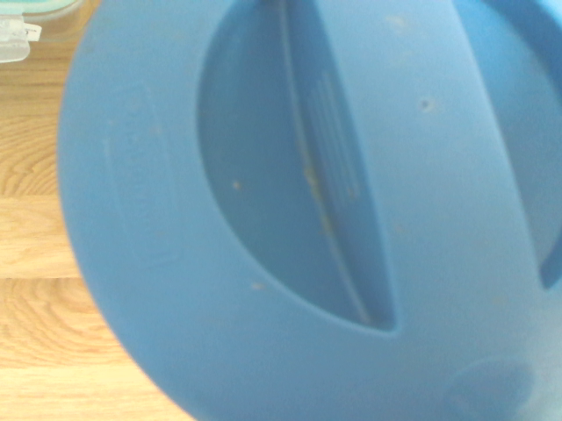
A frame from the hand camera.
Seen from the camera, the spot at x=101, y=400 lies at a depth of 0.310 m.
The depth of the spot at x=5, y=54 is 0.308 m.
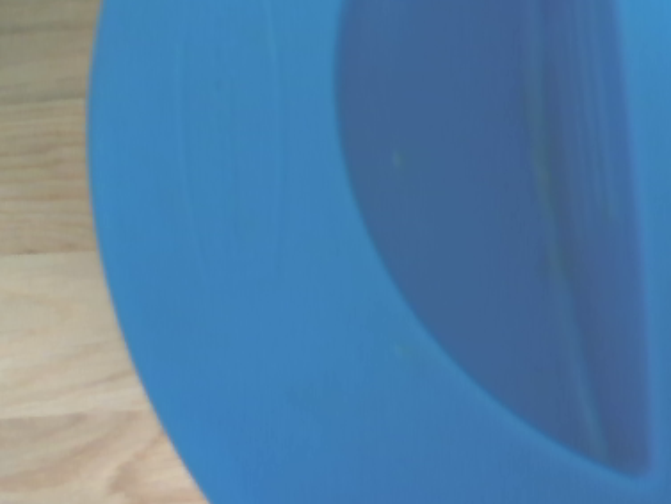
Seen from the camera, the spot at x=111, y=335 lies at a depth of 0.348 m.
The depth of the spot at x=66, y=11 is 0.365 m.
